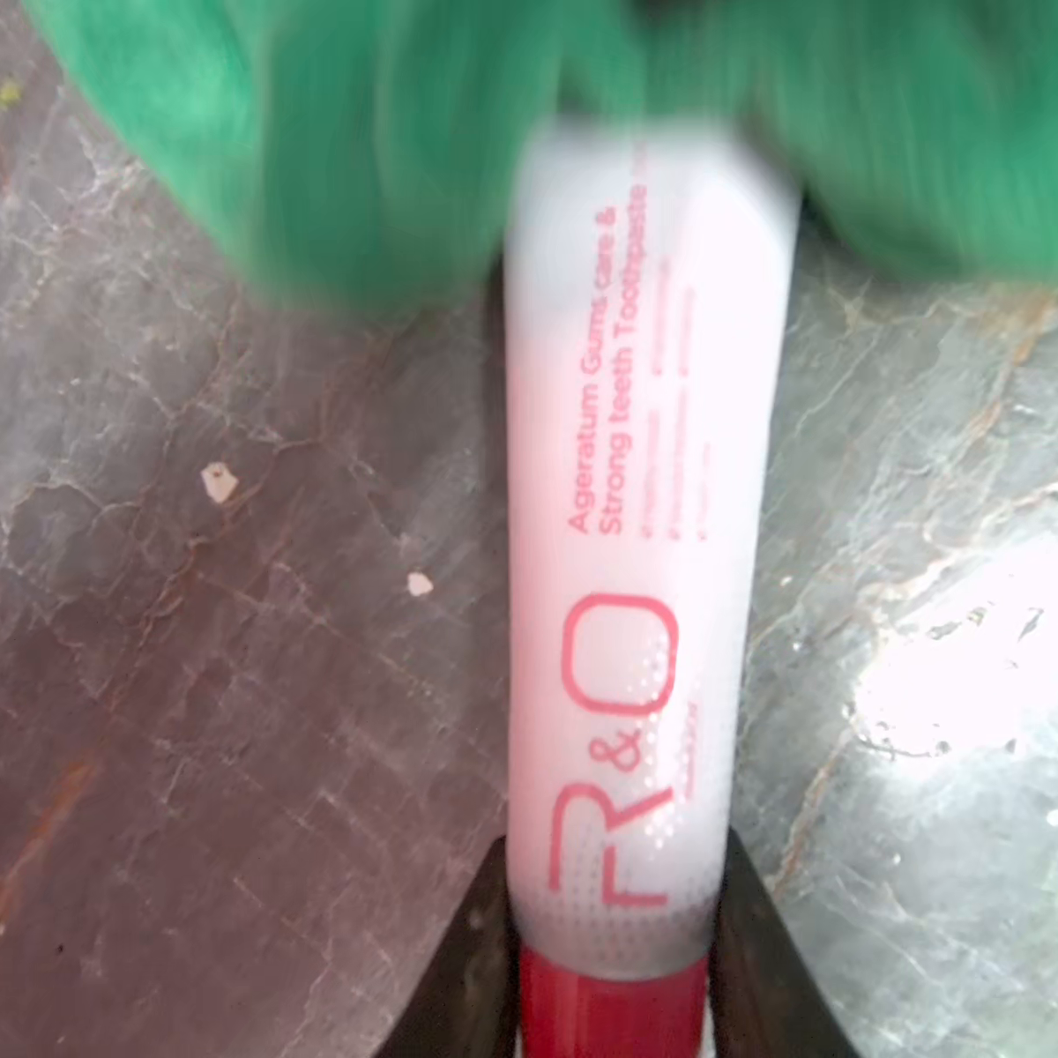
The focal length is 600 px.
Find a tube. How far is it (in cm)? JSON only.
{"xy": [651, 240], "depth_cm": 7.8}
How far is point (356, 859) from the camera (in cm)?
11.3
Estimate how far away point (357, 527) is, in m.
0.11
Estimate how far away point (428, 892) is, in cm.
11.1
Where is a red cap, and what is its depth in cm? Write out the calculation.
Location: (580, 1016)
Edge pixels: (522, 1002), (704, 1002)
Apparent size = 704 - 522 = 182 px
Actual size ~ 2.3 cm
Depth = focal length * actual size / apparent size = 600 * 2.3 / 182 = 7.6 cm
